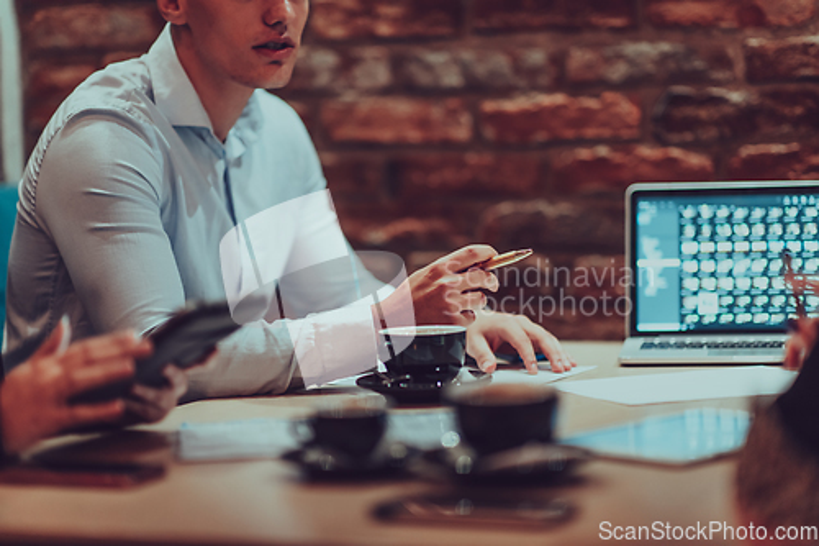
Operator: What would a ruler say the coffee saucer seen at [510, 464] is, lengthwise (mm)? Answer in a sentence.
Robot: End to end, the coffee saucer seen at [510, 464] spans about 135 mm.
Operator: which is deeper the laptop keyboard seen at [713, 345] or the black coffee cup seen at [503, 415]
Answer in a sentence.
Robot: Between the laptop keyboard seen at [713, 345] and the black coffee cup seen at [503, 415], the object deeper in the scene is the laptop keyboard.
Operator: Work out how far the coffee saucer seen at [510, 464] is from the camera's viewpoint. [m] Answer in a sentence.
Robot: The coffee saucer seen at [510, 464] lies at roughly 0.982 m from the camera.
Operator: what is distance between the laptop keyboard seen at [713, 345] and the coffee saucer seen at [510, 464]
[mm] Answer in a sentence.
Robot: A straight line from the laptop keyboard seen at [713, 345] to the coffee saucer seen at [510, 464] would be 561 mm long.
